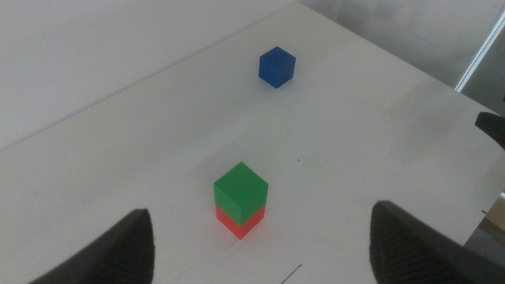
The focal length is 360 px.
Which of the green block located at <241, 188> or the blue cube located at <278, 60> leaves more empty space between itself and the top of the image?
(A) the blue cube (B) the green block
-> B
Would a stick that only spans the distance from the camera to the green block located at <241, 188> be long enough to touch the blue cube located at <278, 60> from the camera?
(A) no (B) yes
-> A
